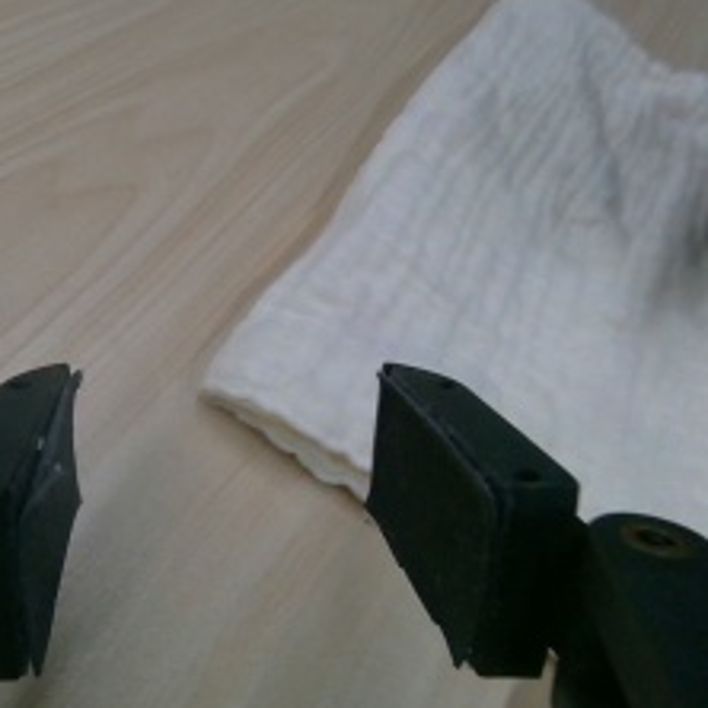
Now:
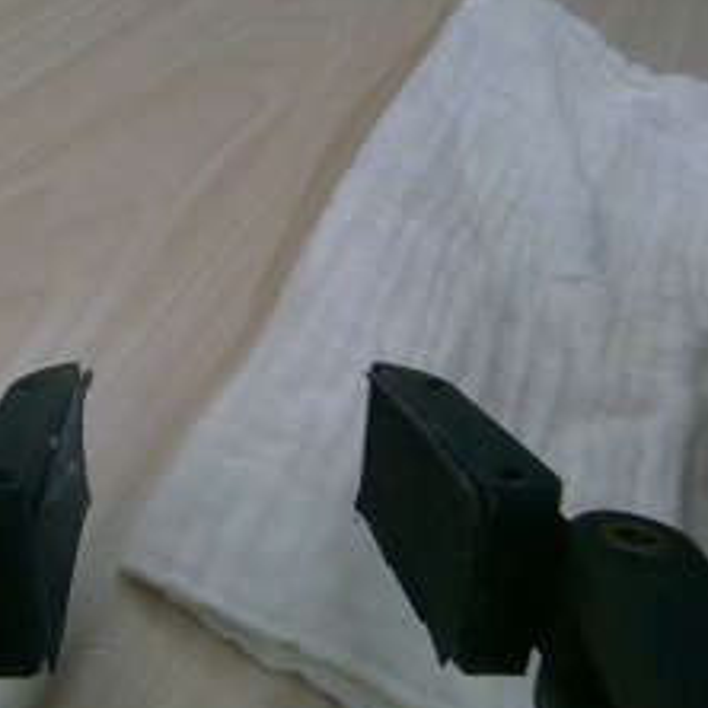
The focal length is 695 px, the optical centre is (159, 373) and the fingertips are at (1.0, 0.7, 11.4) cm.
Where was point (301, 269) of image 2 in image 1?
[356, 186]
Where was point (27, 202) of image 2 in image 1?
[120, 118]
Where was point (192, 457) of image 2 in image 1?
[263, 313]
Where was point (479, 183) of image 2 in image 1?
[512, 137]
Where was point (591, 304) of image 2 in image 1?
[605, 242]
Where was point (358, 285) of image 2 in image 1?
[408, 197]
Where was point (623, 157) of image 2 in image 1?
[641, 135]
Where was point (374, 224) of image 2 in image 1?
[420, 155]
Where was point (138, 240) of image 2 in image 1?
[215, 156]
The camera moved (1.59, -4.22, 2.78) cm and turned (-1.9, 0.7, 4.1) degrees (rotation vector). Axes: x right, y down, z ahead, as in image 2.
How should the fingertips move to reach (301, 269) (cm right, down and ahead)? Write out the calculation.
Same point in image 1: (356, 186)
Lens distortion: small
With the camera's turn undone = (356, 186) rotated by (1.9, -0.7, -4.1) degrees = (334, 148)
Disparity in y = 148 - 269 = -121 px
Pixels from centre = 148 - 373 = -225 px
Depth = (focal length * move down - pixels from centre * move ahead) / disparity = (695 * (-4.22) - (-225) * 2.78) / (-121) = (-2932.9 - (-625.5)) / (-121) = -2307.4 / (-121) = 19.1 cm
Right of the camera = (x - centre x) * depth / focal length = (301 - 159) * 19.1 / 695 = 3.9 cm
Down from the camera = (y - centre y) * depth / focal length = (269 - 373) * 19.1 / 695 = -2.9 cm
From the fingertips = (right, down, depth) - fingertips = (3.9, -2.9, 19.1) - (1.0, 0.7, 11.4) = (2.9, -3.6, 7.7) cm
Between the fingers? no
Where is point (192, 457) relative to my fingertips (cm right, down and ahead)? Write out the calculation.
Same point in image 1: (263, 313)
Lens distortion: small
With the camera's turn undone = (263, 313) rotated by (1.9, -0.7, -4.1) degrees = (249, 283)
Disparity in y = 283 - 457 = -174 px
Pixels from centre = 283 - 373 = -90 px
Depth = (focal length * move down - pixels from centre * move ahead) / disparity = (695 * (-4.22) - (-90) * 2.78) / (-174) = (-2932.9 - (-250.2)) / (-174) = -2682.7 / (-174) = 15.4 cm
Right of the camera = (x - centre x) * depth / focal length = (192 - 159) * 15.4 / 695 = 0.7 cm
Down from the camera = (y - centre y) * depth / focal length = (457 - 373) * 15.4 / 695 = 1.9 cm
From the fingertips = (right, down, depth) - fingertips = (0.7, 1.9, 15.4) - (1.0, 0.7, 11.4) = (-0.3, 1.2, 4.0) cm
Between the fingers? no
